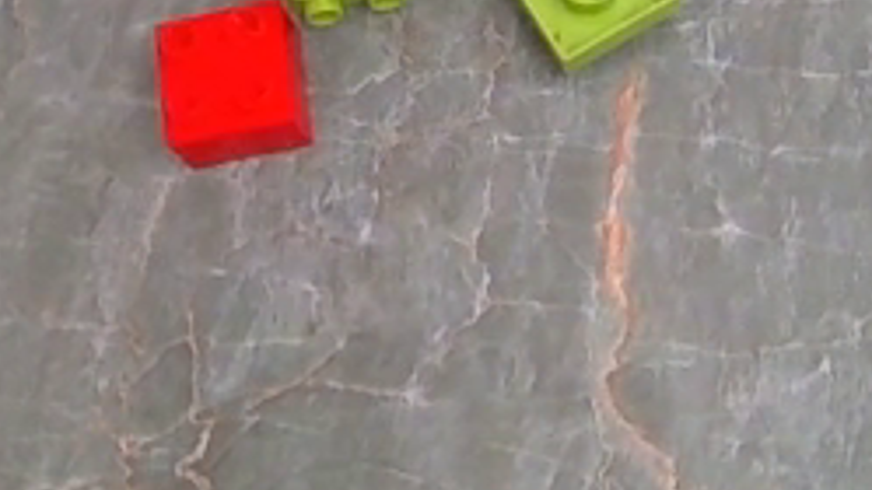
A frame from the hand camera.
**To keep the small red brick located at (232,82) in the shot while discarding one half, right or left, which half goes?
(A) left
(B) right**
(B) right

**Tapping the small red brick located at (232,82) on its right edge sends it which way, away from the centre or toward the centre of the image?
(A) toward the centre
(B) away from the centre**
(B) away from the centre

